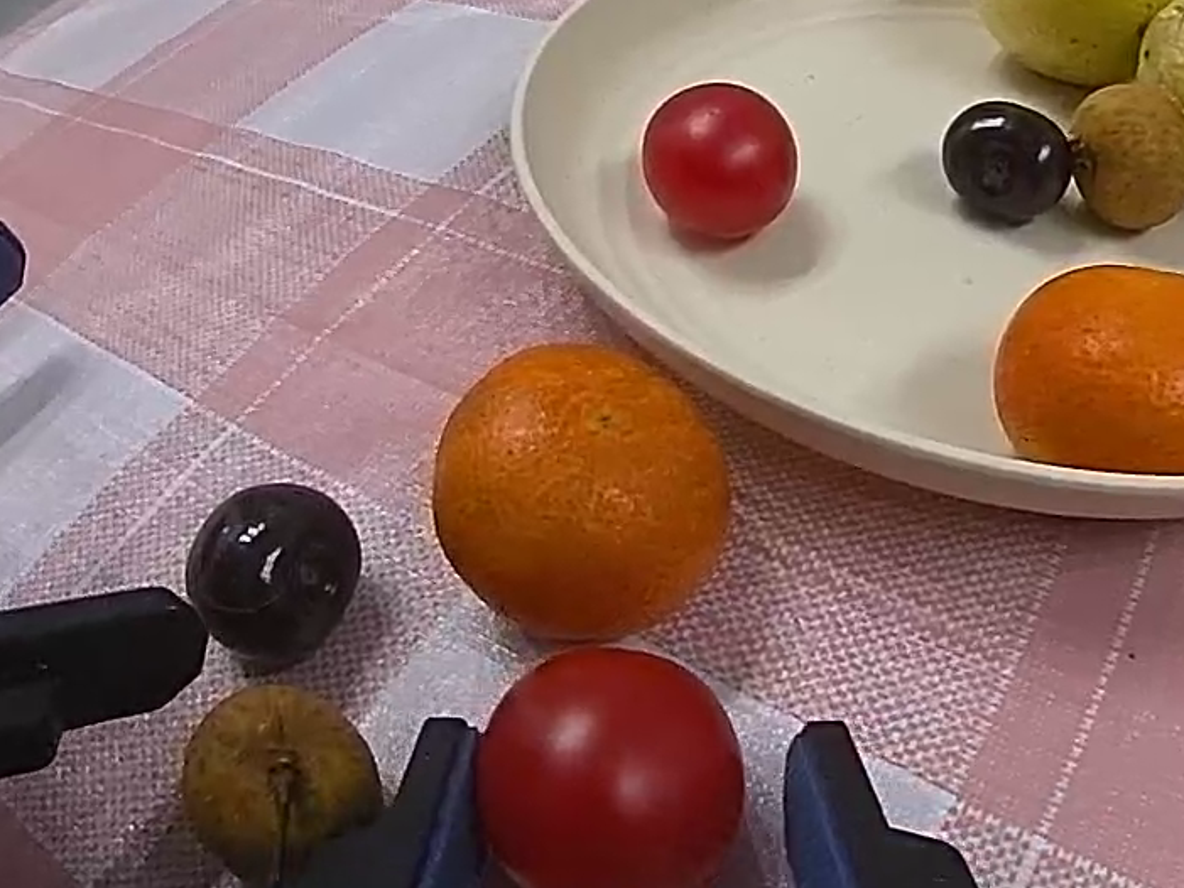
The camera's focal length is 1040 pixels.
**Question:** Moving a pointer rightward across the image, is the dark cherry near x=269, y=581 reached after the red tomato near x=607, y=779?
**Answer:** No

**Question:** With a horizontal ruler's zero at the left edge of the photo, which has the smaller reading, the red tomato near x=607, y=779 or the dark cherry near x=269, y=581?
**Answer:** The dark cherry

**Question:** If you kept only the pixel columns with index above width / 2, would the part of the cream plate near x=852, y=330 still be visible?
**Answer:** Yes

